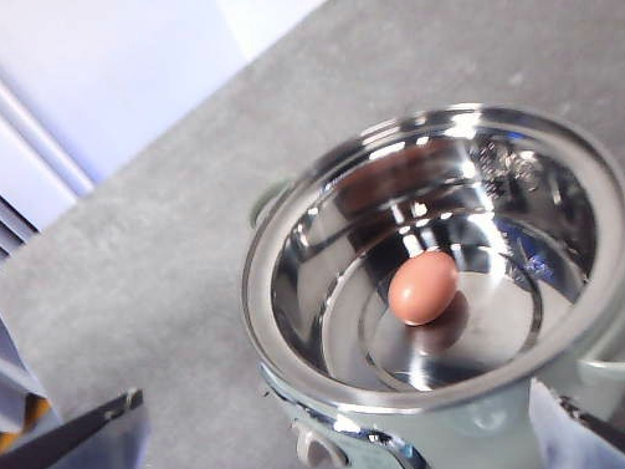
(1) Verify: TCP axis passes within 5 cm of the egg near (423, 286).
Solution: no
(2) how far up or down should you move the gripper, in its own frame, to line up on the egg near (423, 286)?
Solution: down by 5.7 cm
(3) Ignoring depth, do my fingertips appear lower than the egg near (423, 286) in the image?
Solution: yes
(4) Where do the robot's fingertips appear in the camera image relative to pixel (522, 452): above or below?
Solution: above
